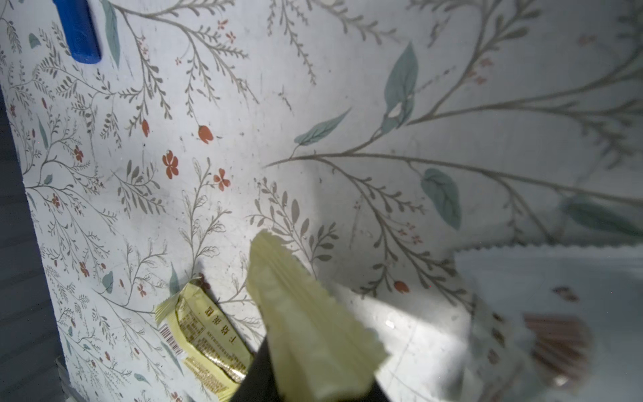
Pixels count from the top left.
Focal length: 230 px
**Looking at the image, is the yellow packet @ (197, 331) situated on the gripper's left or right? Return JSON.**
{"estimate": "left"}

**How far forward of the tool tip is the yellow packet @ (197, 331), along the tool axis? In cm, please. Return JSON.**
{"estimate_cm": 2.8}

